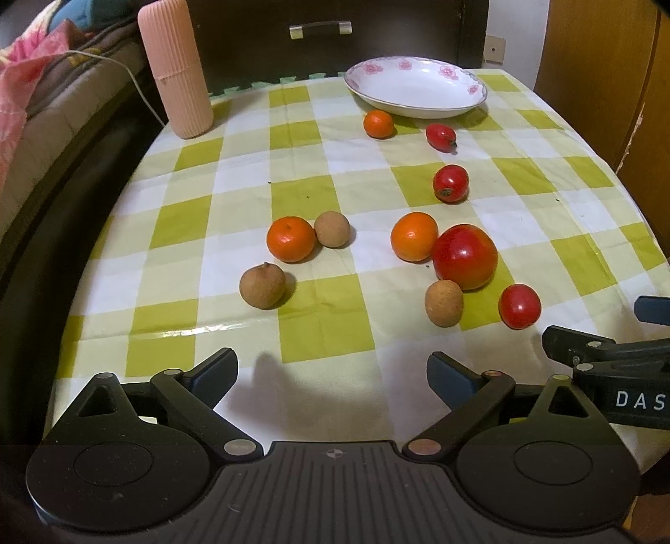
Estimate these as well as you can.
**Is pixel 163,471 set back farther from the camera than pixel 126,404?**
no

**Given 20 cm, is pixel 430,401 nearer the camera than that?**
yes

**Is it the case that pixel 521,202 lies farther from the camera than pixel 275,168?**
no

**Which object lies further away from the lens, pixel 143,349 or pixel 195,456?**
pixel 143,349

**How far would I have to move to get from pixel 195,456 to pixel 126,404 in a straight line (centimetres)? Round it.**
3

**How far would I have to move to get from pixel 430,401 to pixel 143,349 in a straight line (centimetres)? Round it.**
19

**Pixel 521,202 is how far from pixel 163,471 (centimetres)? Round it.**
31

